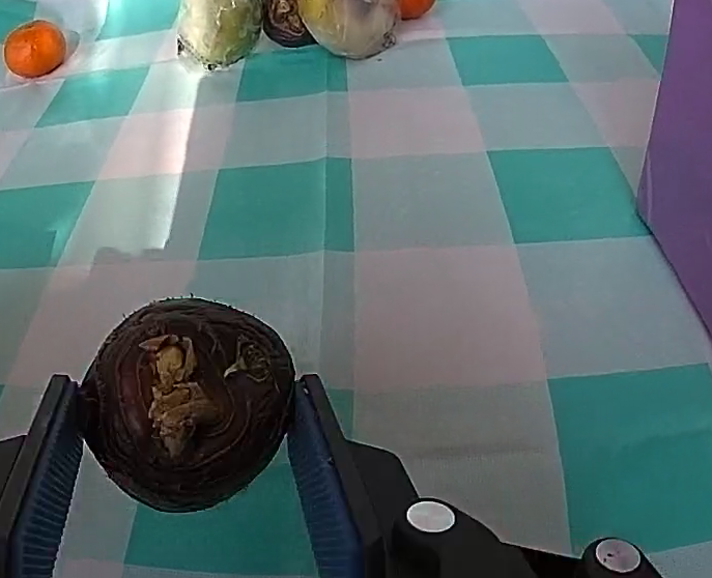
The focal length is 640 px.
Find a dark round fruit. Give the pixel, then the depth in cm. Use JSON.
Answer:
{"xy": [189, 407], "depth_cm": 10.5}

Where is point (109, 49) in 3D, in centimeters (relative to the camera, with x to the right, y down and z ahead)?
(-15.4, -15.5, 36.8)

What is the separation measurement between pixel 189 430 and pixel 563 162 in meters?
0.202

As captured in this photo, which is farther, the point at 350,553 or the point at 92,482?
the point at 92,482

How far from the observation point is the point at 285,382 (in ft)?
0.387

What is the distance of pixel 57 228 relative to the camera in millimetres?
242

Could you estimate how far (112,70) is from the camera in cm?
34.6

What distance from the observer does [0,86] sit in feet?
1.147

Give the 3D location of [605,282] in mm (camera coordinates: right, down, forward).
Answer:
(86, -1, 206)

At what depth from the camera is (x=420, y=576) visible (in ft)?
0.254

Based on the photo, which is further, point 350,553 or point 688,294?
point 688,294

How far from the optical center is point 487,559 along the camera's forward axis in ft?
0.250

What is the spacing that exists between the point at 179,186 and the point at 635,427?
7.69 inches

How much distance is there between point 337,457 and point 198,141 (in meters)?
0.216

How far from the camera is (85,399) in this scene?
108 millimetres

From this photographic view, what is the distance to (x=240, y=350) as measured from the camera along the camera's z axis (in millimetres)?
114

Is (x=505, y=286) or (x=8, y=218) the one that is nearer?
(x=505, y=286)

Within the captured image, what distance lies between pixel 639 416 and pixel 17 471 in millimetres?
159
